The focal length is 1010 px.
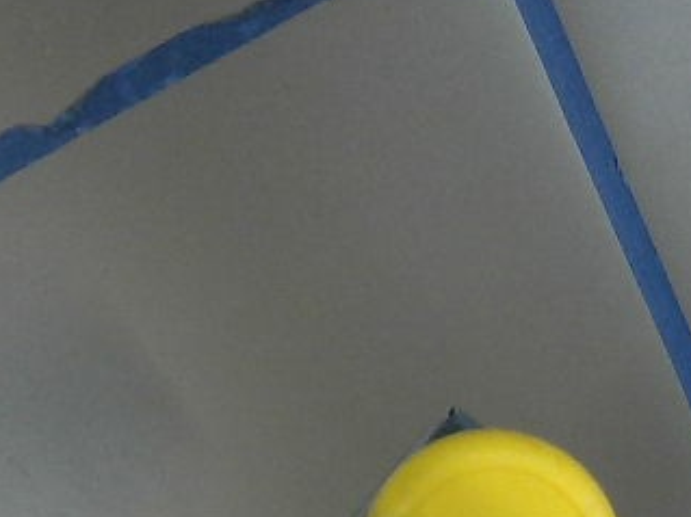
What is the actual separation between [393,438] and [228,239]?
0.261 feet

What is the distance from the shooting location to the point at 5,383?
27.2 cm

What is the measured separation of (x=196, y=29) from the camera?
257mm

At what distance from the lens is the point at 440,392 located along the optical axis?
300mm

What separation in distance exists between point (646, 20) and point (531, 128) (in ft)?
0.14

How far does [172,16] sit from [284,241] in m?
0.07

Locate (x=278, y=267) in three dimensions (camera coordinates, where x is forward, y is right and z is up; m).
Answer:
(0.279, -0.018, -0.002)

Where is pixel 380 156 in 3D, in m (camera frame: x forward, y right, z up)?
(0.276, 0.010, 0.028)

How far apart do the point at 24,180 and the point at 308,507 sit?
12.4cm

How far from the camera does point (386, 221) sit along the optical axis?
28.1 centimetres

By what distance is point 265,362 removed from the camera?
28.6cm

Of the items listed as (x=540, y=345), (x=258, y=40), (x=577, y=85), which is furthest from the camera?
(x=540, y=345)

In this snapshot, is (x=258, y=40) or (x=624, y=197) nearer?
(x=258, y=40)

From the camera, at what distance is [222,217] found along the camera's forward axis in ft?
0.89

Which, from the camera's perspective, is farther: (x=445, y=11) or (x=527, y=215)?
(x=527, y=215)

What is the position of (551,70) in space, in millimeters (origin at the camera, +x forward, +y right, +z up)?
(279, 57, 53)

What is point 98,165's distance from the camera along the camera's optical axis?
0.26 m

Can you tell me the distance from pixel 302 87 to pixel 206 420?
97mm

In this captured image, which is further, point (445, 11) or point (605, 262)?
point (605, 262)

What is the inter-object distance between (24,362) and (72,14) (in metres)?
0.09

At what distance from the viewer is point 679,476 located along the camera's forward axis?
0.33 metres

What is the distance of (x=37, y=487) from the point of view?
28.2 centimetres

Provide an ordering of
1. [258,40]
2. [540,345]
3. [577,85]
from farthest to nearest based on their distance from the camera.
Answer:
[540,345]
[577,85]
[258,40]
